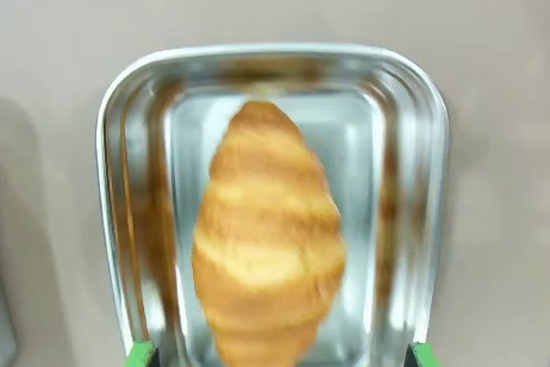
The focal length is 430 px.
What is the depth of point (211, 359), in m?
0.23
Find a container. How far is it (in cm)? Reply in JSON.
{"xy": [368, 110], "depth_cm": 19.1}
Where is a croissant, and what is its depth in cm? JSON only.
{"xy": [268, 247], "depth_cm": 16.5}
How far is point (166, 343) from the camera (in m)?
0.21
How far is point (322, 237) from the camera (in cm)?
17.5
